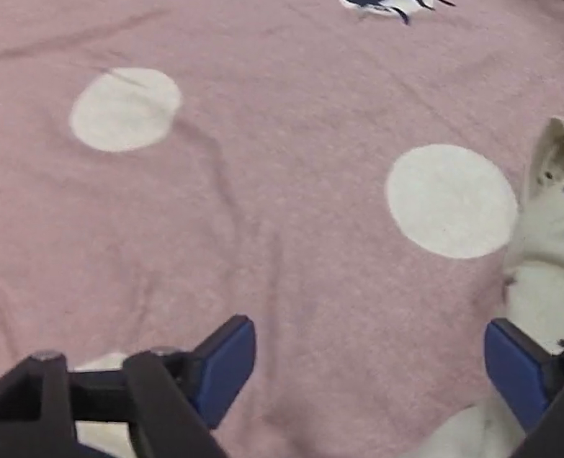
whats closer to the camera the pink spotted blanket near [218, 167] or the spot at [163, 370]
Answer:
The spot at [163, 370].
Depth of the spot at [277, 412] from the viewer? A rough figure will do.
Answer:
~208 millimeters.
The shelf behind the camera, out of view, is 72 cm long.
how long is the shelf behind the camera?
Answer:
72 cm
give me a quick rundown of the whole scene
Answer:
A dusty pink fabric with pale round spots fills most of the view. Dark gripper fingers reach in at the bottom, and some off-white cloth-like material is bunched along the right edge. Part of a dark printed design shows at the top.
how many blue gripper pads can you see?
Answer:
Two blue pads
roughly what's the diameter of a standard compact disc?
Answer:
A standard CD is about 12 cm across.
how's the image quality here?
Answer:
It's a bit soft and grainy, but the main shapes are still easy to make out.
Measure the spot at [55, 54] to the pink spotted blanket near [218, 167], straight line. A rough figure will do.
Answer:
~162 millimeters.
